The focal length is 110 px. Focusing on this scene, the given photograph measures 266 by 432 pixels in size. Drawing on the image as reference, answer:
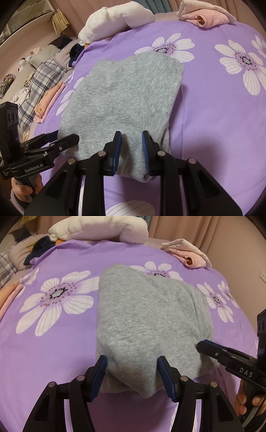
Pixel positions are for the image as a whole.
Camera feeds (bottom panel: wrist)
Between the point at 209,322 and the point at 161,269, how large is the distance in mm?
332

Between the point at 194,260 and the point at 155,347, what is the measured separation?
1.791 feet

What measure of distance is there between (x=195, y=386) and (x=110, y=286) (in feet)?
0.534

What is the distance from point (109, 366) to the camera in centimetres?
9.8

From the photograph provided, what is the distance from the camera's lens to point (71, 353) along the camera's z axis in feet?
0.446

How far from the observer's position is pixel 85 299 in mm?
217

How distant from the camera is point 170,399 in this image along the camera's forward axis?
11.4 centimetres

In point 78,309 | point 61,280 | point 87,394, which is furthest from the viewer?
point 61,280

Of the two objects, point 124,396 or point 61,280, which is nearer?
point 124,396

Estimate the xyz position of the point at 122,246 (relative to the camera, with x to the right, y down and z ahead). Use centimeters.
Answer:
(-4.9, -36.8, 40.3)

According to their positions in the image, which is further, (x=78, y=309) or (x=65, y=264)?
(x=65, y=264)

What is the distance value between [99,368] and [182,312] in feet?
0.516

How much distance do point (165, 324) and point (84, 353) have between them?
0.123 metres

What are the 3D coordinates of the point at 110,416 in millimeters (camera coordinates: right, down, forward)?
(-29, 112, 91)

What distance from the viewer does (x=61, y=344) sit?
0.464 feet

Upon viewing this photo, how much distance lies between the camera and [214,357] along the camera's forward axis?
11.7 centimetres

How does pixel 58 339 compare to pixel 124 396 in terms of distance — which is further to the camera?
pixel 58 339

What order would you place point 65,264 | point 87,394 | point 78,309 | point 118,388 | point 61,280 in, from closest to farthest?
point 87,394 < point 118,388 < point 78,309 < point 61,280 < point 65,264

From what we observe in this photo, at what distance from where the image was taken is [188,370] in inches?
5.18

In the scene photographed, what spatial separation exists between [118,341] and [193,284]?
17.48 inches

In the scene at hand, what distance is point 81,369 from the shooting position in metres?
0.125

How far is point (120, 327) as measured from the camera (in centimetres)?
10.9

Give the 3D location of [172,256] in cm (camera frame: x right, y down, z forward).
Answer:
(21.3, -37.0, 46.9)
